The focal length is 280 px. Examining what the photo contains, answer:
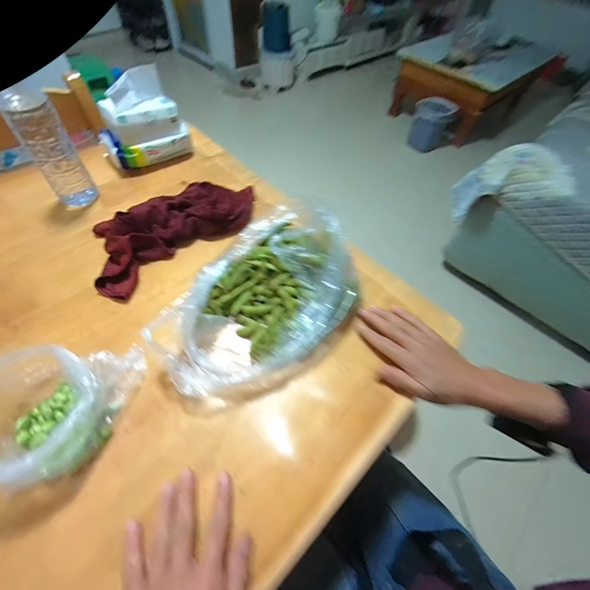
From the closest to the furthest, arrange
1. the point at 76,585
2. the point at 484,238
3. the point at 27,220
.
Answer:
1. the point at 76,585
2. the point at 27,220
3. the point at 484,238

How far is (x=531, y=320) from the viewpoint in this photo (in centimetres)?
141.6

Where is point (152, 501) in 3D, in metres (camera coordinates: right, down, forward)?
(-0.141, 0.204, 0.277)

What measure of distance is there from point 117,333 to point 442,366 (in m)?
0.425

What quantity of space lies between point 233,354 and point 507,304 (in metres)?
1.600

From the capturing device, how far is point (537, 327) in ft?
4.611

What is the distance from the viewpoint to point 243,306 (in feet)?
1.282

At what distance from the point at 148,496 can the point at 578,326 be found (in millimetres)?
1707

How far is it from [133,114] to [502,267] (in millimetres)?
1476

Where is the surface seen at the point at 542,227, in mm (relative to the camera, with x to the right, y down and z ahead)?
(958, -262, 1082)

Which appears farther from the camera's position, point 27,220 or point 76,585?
point 27,220

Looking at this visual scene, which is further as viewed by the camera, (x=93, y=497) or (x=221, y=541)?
(x=93, y=497)

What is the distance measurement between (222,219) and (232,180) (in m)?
0.161

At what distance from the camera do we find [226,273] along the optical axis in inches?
16.12

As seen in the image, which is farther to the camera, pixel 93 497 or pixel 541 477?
pixel 541 477

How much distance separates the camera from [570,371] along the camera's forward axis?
4.521ft

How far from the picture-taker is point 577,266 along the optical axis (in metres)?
1.066

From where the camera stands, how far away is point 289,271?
39.1cm

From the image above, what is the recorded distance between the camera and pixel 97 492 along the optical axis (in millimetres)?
282

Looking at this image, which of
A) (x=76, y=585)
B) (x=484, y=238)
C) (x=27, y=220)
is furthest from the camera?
(x=484, y=238)

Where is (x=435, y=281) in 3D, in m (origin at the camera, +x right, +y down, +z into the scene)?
(0.940, -0.089, 1.876)

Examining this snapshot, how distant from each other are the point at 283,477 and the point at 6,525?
0.264m

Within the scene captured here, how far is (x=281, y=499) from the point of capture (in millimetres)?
288
